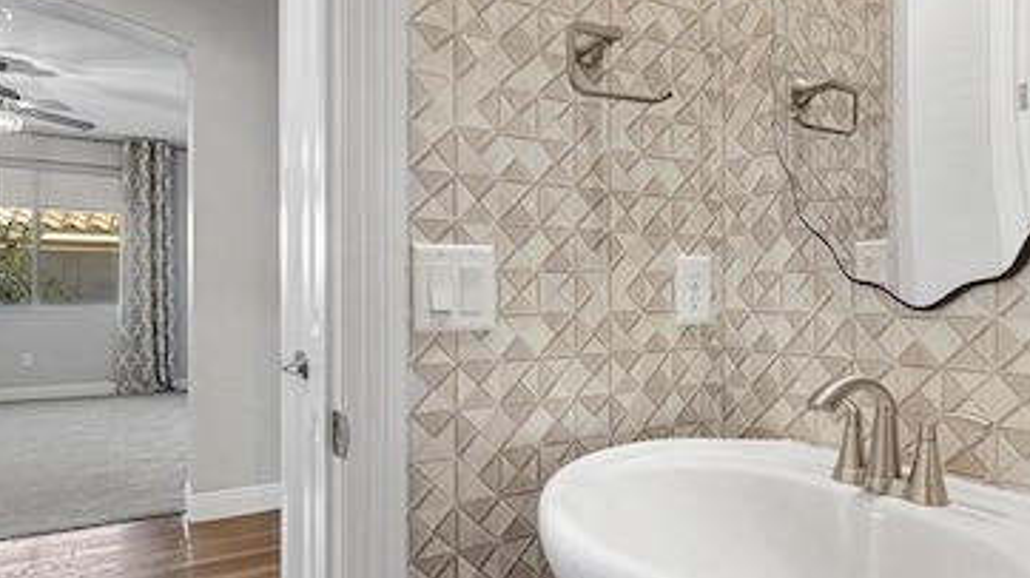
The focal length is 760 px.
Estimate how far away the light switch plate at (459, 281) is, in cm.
102.0
